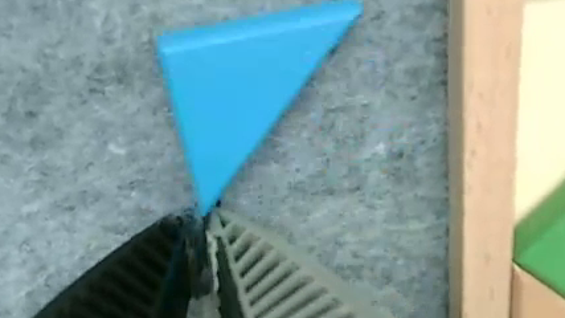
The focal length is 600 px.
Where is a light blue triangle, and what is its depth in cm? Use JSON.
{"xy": [244, 85], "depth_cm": 9.9}
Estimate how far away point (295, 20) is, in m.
0.097
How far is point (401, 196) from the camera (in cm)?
11.9
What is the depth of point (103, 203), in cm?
12.1
